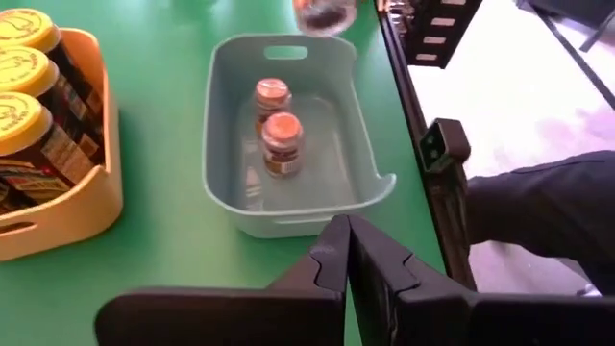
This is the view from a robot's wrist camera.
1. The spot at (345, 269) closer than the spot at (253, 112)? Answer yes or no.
yes
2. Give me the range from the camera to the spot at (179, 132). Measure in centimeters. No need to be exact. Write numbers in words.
thirty-four centimetres
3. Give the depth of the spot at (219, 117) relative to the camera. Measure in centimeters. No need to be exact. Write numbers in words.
twenty-nine centimetres
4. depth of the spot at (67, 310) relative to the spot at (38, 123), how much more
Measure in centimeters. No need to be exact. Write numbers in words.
four centimetres
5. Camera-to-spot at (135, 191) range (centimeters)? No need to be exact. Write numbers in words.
thirty centimetres
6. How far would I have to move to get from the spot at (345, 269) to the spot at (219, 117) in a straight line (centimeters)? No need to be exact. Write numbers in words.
twenty-five centimetres
